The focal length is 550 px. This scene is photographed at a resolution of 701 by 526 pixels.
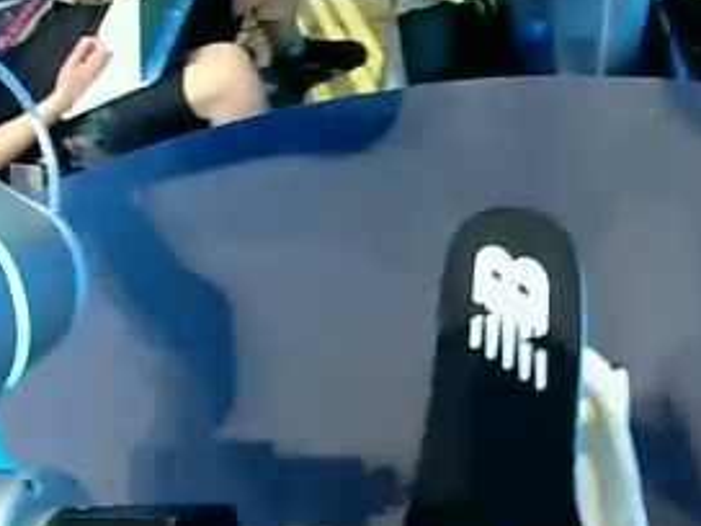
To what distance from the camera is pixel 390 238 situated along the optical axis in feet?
1.633

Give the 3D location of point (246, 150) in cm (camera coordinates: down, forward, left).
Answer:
(-12.6, 59.4, 12.0)

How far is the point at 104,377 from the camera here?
594mm

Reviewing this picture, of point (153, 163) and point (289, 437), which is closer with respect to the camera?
point (289, 437)

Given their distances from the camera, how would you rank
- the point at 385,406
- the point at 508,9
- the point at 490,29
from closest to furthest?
the point at 385,406
the point at 508,9
the point at 490,29

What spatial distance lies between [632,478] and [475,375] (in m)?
0.178

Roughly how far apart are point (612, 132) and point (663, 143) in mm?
48

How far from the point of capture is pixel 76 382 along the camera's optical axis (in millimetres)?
614

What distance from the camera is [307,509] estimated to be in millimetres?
457

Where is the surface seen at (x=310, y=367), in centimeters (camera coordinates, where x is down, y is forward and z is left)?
(9.2, 49.2, 3.7)

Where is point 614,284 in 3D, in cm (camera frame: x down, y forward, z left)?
(1.2, 41.3, -21.5)

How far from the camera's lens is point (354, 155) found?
21.20 inches

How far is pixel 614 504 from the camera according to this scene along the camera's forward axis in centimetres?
29.1

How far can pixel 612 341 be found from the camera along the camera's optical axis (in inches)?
15.76

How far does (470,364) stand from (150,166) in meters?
0.568

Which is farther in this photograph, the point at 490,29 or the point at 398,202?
the point at 490,29

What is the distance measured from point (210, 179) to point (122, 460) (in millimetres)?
318

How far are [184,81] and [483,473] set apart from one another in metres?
0.955

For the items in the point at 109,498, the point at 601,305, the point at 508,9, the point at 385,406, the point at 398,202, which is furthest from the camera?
the point at 508,9

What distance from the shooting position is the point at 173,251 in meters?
0.595

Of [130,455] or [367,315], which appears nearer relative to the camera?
[367,315]

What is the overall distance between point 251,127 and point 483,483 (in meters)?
0.511

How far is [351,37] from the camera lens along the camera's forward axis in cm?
159.6
